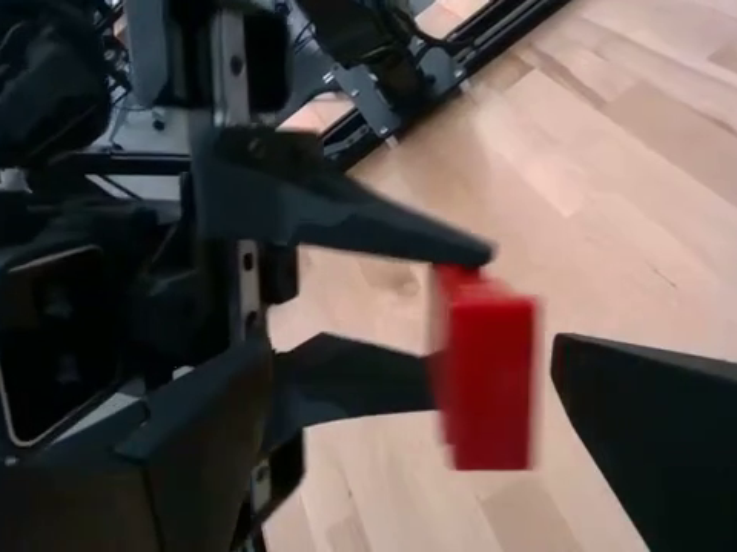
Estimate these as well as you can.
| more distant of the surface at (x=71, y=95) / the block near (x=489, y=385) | The surface at (x=71, y=95). |
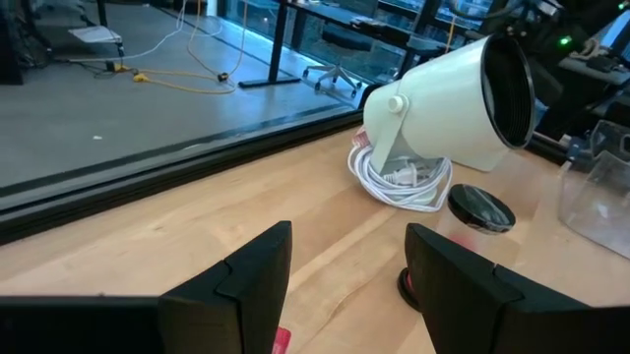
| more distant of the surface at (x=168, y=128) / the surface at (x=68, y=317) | The surface at (x=168, y=128). |
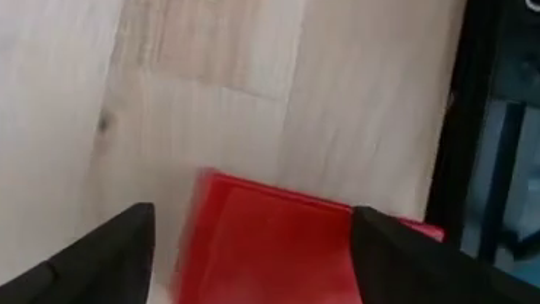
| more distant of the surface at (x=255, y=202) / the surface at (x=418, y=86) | The surface at (x=418, y=86). |
